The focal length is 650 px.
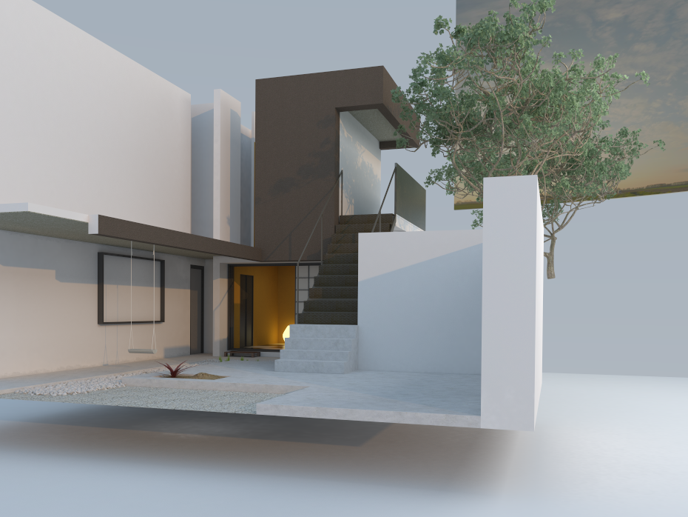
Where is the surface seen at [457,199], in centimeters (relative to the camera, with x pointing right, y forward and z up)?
(428, 2488, 219)

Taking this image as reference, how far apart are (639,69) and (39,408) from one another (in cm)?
2038

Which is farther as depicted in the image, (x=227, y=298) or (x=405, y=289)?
(x=227, y=298)

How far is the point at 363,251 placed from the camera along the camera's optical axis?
35.2 ft

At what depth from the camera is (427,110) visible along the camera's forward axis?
38.9 ft

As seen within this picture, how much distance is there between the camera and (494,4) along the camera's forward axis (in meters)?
24.8

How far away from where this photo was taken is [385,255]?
10619 millimetres

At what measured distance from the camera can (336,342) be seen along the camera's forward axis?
10.4m

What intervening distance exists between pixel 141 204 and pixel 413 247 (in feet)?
18.9

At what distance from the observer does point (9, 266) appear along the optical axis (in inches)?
386

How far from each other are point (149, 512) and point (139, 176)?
8757 millimetres

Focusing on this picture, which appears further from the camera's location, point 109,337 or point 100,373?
point 109,337

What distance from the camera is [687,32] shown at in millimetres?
21088

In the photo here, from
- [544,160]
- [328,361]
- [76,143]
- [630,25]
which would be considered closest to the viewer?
[328,361]

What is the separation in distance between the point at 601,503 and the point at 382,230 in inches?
307

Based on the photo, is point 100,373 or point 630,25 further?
point 630,25

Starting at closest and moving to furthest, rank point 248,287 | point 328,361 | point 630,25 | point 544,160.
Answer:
point 328,361 < point 544,160 < point 248,287 < point 630,25

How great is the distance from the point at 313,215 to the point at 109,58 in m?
4.70

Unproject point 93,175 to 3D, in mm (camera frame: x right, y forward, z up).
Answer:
(-4414, 11713, 1455)

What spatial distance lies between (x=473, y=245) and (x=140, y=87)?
7.38m

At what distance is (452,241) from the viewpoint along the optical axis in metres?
10.3

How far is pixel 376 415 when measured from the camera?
6.37 metres

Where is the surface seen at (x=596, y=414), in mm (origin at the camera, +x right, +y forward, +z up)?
(4280, 10855, -2631)
